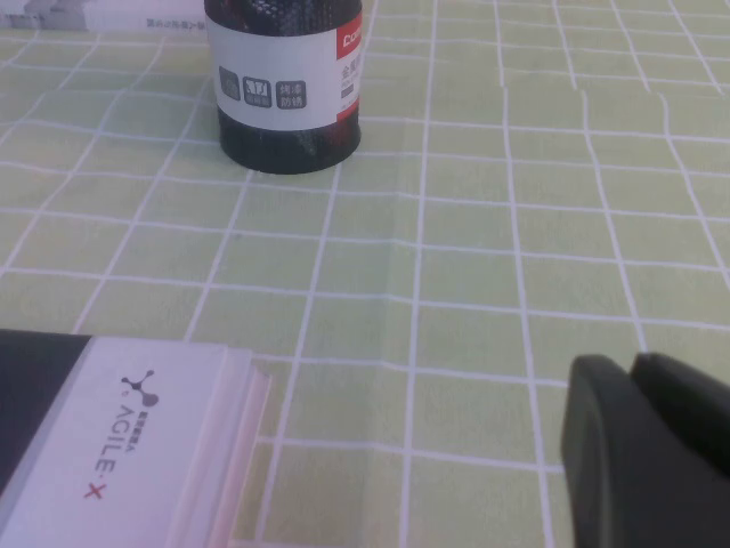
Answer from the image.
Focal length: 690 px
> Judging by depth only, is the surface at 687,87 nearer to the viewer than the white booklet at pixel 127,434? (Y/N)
N
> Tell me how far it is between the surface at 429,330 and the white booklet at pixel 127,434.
12.7cm
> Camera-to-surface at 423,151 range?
39.7cm
